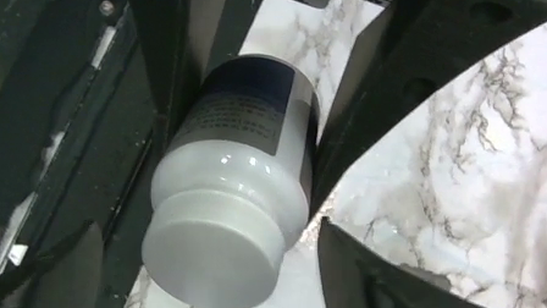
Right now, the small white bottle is 26 millimetres from the gripper tips.
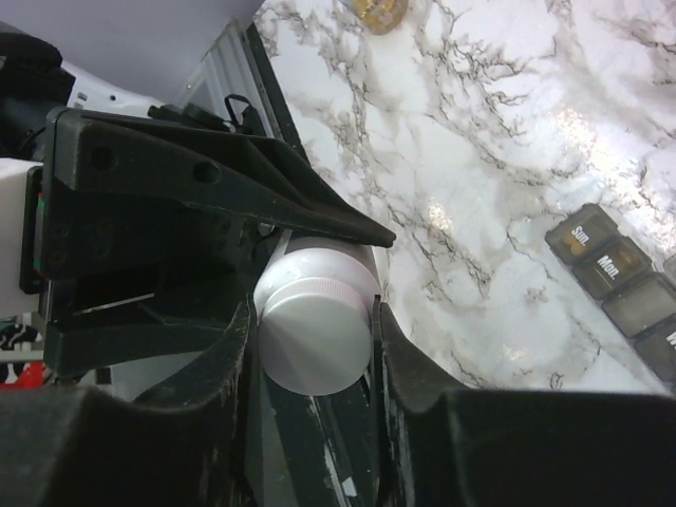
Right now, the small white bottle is 20 millimetres from the gripper tips.
